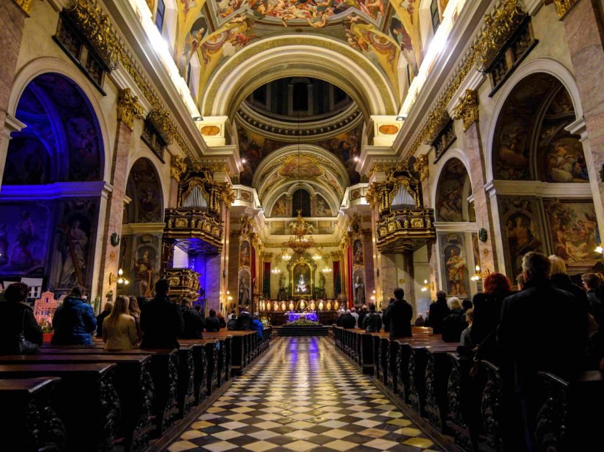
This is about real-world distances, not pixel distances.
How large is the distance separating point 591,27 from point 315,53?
542 inches

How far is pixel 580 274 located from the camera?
868cm

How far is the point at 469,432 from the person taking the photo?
9.95ft

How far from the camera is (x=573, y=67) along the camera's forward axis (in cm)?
576

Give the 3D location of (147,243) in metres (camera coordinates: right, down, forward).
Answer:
(-4.91, 0.57, 12.69)

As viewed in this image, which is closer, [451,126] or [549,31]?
[549,31]

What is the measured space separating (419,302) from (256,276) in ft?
52.2

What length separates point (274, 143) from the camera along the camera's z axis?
27.4 m

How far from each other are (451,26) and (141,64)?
8088 mm

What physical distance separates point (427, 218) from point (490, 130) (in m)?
4.29

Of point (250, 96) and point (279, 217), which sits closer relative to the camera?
point (250, 96)

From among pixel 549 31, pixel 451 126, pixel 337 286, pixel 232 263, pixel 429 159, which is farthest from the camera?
pixel 337 286

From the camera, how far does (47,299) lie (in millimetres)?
7232

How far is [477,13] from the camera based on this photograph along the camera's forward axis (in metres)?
8.45

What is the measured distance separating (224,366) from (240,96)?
14.6 metres

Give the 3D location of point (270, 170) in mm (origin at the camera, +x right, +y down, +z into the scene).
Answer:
(-2327, -4177, 29760)

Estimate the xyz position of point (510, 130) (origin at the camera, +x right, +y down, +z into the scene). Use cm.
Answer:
(450, -206, 844)

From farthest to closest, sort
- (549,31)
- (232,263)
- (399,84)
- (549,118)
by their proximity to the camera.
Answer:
1. (232,263)
2. (399,84)
3. (549,118)
4. (549,31)

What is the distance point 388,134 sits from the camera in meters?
16.7

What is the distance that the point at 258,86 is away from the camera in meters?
18.8

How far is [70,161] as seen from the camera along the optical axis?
8.71 meters

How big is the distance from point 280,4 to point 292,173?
1720 centimetres

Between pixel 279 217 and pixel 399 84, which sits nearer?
pixel 399 84
